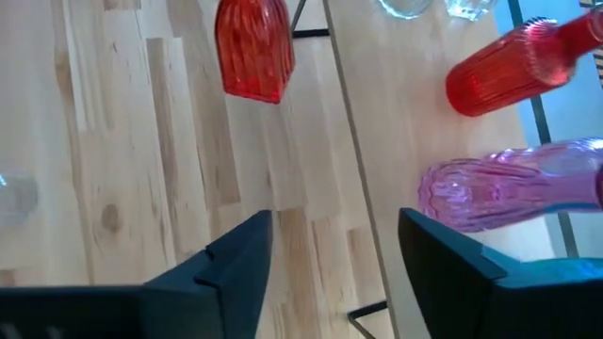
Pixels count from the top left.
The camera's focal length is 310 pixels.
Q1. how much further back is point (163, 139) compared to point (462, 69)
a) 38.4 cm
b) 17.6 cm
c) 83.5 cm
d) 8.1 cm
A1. d

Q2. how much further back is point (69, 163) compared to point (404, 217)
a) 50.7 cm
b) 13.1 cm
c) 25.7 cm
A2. c

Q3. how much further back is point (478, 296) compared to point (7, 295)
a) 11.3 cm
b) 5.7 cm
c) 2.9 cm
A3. c

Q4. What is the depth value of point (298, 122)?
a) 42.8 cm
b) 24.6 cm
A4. a

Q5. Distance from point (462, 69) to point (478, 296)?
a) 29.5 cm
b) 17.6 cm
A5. a

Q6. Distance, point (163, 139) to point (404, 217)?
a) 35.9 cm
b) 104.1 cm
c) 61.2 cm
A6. a

